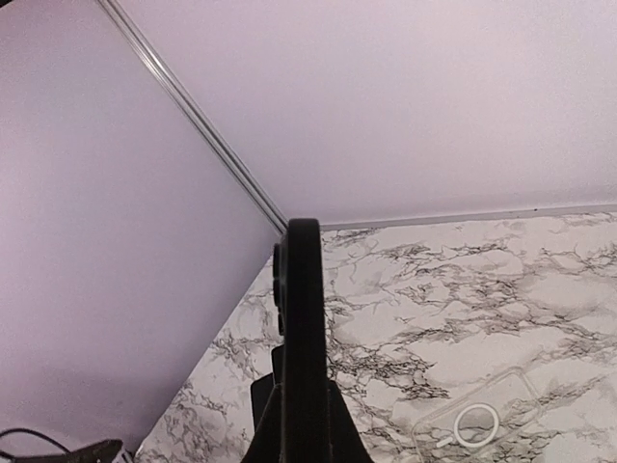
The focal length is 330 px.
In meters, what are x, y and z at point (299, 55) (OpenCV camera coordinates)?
(-0.002, -0.305, 0.531)

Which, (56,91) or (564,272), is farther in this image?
(56,91)

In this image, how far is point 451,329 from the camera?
42.5 cm

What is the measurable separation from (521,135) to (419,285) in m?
0.293

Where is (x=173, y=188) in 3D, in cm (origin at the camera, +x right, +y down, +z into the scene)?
(-30.2, -9.6, 74.9)

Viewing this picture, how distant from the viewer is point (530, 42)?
0.317 m

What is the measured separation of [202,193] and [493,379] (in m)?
0.727

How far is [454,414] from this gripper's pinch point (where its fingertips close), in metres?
0.348

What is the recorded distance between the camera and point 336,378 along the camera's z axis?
1.564ft

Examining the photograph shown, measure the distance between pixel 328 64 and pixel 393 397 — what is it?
1.727ft

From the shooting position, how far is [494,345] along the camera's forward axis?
14.39 inches

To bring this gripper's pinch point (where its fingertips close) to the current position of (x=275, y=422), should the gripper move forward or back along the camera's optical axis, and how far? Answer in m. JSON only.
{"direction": "back", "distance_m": 0.024}

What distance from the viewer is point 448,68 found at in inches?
16.32

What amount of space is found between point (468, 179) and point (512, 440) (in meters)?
0.425

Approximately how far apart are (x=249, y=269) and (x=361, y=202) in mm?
357

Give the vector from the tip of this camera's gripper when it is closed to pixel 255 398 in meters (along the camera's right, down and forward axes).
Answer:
(-0.077, 0.239, 0.424)

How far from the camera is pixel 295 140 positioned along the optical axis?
2.275 ft

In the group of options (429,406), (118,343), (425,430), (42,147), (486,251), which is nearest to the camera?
(425,430)

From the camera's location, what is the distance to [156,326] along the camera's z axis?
0.691 metres

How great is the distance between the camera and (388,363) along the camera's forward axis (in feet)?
1.463

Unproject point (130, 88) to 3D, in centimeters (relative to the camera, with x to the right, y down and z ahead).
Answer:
(-40.3, -33.4, 67.3)

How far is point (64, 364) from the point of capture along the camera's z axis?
1.734 feet

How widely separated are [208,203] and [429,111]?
0.561 metres

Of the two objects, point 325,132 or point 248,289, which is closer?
point 325,132

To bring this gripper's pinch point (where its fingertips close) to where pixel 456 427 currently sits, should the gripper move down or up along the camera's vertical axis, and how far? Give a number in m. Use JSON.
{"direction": "down", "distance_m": 0.184}

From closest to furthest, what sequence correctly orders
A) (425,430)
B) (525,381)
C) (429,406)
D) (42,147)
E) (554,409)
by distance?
(554,409), (525,381), (425,430), (429,406), (42,147)

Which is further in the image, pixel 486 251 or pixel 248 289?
pixel 248 289
